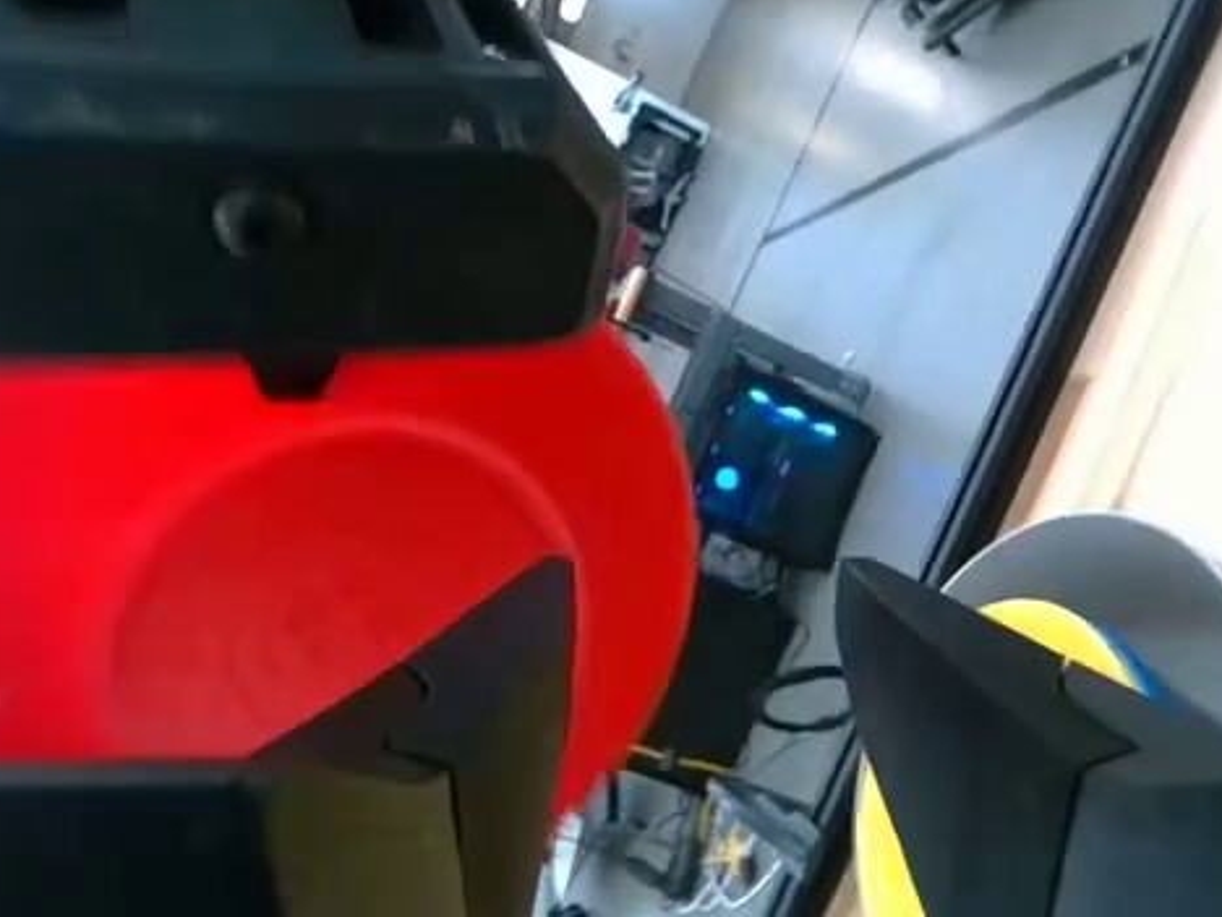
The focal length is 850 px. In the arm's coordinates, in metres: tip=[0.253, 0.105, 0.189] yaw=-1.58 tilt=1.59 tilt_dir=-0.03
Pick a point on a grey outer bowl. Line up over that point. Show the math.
Grey outer bowl: at (1215, 617)
Spot straight below the gripper: right of the picture
Error right in the picture ≈ 0.020 m, after correcting for the viewing angle (in raw pixels, the point is left of the landing spot)
Error up in the picture ≈ 0.128 m
Picture right, in the arm's axes = (cos(yaw), sin(yaw)) = (cos(-1.58), sin(-1.58)) = (-0.009, -1.000)
Picture up, in the arm's axes = (-sin(yaw), cos(yaw)) = (1.000, -0.009)
Move = error right × picture right + error up × picture up = 0.020 × (-0.009, -1.000) + 0.128 × (1.000, -0.009) = (0.128, -0.021) m
Target = tip + move = (0.253, 0.105) + (0.128, -0.021) = (0.381, 0.084) m
Length of the move = √(0.128² + (-0.021)²) = 0.130 m
Lined up before the move (within 0.02 m)? 0.130 ≥ 0.02, so no
